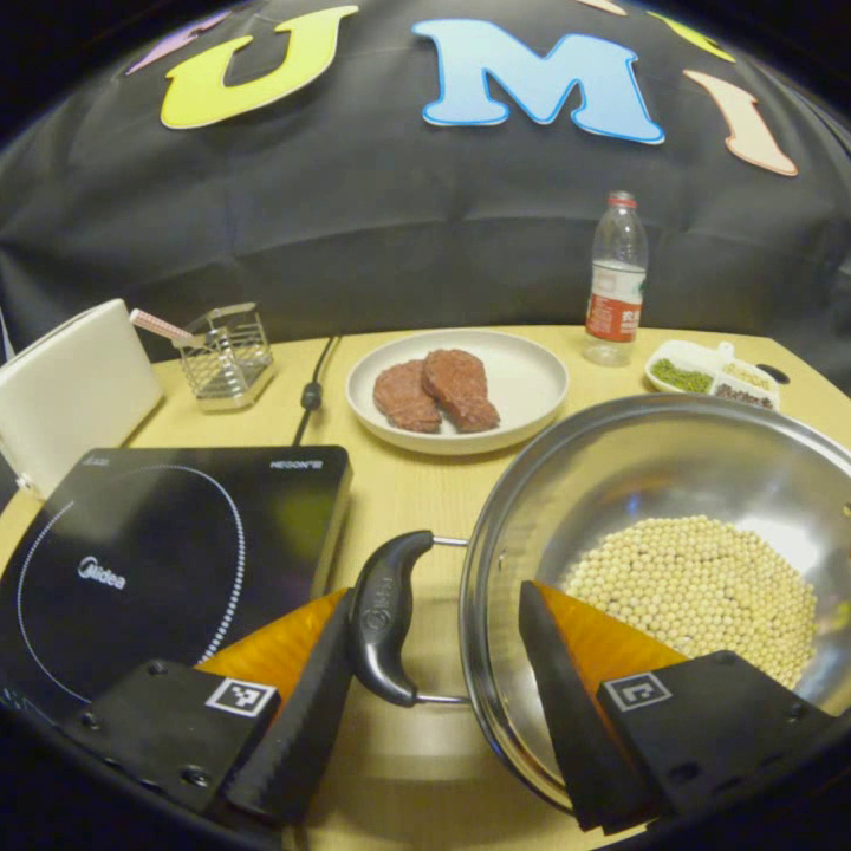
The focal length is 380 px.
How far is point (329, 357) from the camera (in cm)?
48.2
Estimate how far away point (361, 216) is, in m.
0.43
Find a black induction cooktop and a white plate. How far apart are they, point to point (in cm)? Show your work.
Black induction cooktop: pixel (177, 545), depth ~ 16.9 cm
White plate: pixel (524, 370), depth ~ 39.0 cm
Gap across the image ~ 28.3 cm
Depth gap = 39.0 - 16.9 = 22.1 cm
Total distance = sqrt(gap across the image**2 + depth gap**2) = sqrt(28.3**2 + 22.1**2) = 35.9 cm
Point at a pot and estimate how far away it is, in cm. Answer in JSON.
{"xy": [650, 456], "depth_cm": 21.1}
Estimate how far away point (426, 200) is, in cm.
41.5
